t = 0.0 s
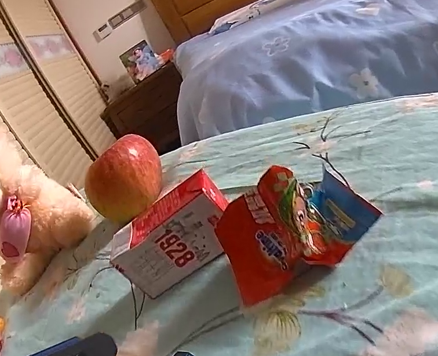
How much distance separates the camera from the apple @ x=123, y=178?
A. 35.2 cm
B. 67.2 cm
A

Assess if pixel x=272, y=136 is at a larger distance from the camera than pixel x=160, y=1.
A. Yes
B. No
B

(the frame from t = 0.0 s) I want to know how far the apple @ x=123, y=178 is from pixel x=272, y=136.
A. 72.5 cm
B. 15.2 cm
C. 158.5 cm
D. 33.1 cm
B

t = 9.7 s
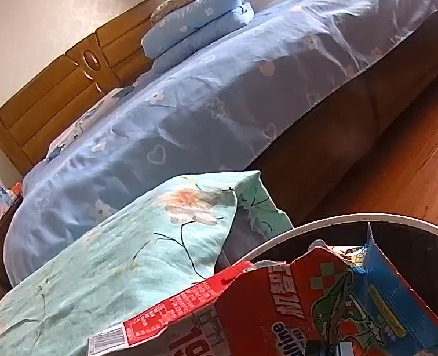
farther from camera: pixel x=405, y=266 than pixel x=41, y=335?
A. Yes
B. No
B

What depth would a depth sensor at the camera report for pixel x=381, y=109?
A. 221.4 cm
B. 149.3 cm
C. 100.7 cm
C

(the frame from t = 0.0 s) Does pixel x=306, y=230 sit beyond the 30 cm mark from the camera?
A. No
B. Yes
A

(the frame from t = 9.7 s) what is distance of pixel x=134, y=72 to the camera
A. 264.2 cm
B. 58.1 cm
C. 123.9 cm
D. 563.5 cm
A

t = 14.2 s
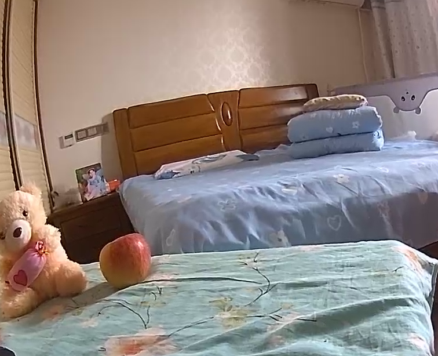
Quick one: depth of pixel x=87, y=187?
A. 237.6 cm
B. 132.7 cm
A

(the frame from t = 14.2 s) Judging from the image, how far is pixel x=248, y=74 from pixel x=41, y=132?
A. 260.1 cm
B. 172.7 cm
B

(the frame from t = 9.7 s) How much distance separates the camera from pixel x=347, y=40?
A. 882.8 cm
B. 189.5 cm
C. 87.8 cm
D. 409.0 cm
C

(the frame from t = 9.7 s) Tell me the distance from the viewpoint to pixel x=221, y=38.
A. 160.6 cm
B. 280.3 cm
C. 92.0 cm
A

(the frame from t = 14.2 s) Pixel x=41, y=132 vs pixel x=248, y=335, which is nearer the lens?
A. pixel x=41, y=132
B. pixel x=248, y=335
B

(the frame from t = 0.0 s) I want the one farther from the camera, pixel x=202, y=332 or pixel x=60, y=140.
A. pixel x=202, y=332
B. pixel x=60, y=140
B

